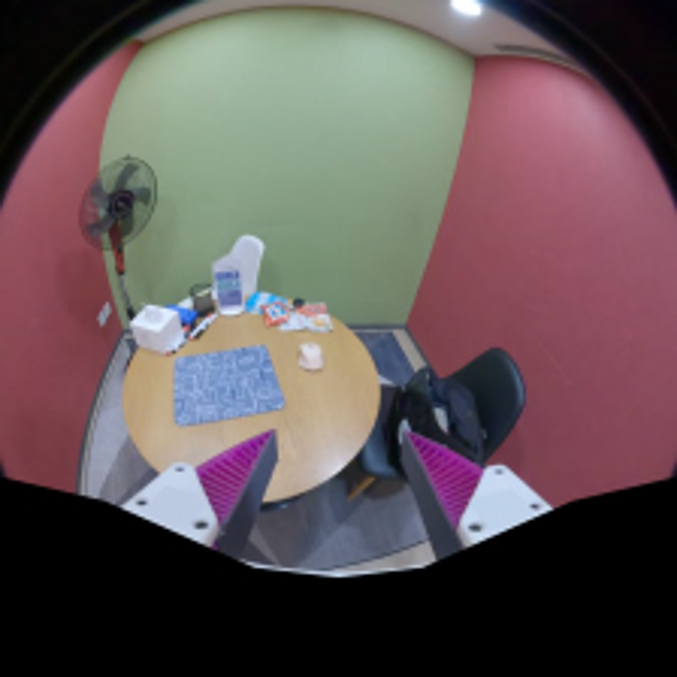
range to the black chair at (500, 385) = 0.847 m
depth at the blue patterned mat at (228, 385) = 0.674 m
true distance the round wooden desk at (340, 409) to the blue patterned mat at (228, 385) = 0.312 m
